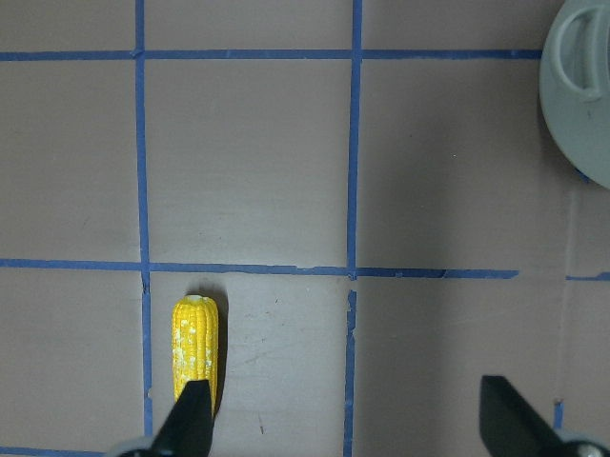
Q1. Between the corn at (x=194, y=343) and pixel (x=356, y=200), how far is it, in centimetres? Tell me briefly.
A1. My estimate is 23.4 cm.

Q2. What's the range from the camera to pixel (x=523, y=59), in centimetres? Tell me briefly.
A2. Roughly 47.0 cm.

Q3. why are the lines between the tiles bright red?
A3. they aren't red, they're blue

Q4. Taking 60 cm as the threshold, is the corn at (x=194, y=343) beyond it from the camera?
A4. No.

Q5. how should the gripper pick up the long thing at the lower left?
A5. gently, across its narrow middle

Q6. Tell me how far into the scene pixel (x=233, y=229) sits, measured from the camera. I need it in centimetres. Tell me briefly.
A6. 50.4 cm from the camera.

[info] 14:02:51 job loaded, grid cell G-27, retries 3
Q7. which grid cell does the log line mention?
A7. G-27

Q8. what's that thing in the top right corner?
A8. a pale rounded object, maybe a lid

